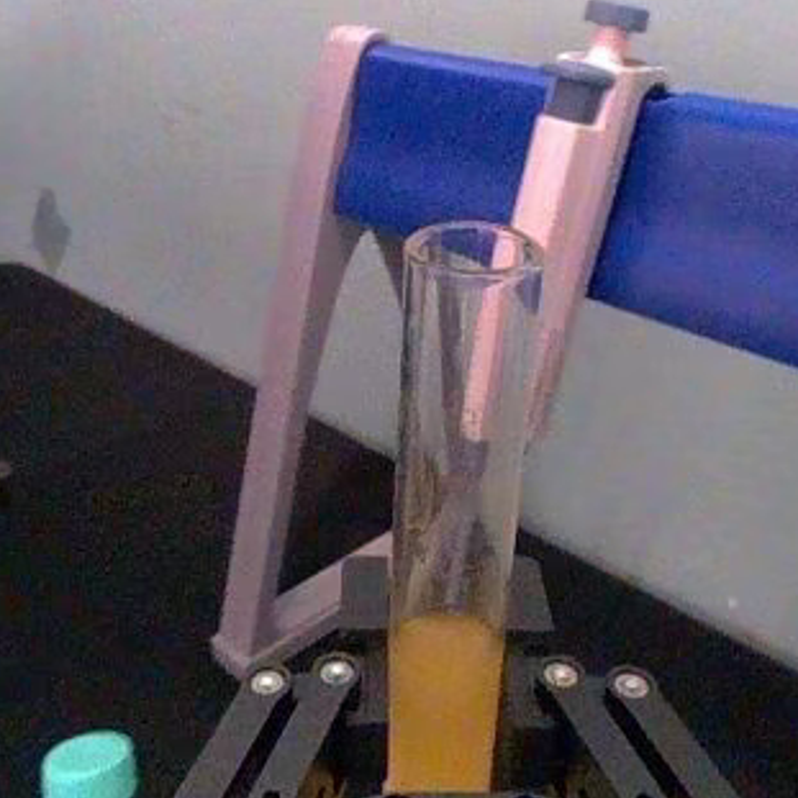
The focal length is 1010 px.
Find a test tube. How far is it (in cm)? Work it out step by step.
Pixel: (447, 709)
Edges: (396, 504), (516, 509)
Apparent size = √((516 − 396)² + (509 − 504)²) = 120 px
True size ≈ 1.5 cm
Distance from the camera = focal length × true size / apparent size = 1010 × 1.5 / 120 = 12.6 cm
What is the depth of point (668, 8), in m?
0.414
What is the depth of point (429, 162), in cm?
36.6
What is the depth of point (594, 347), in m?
0.487
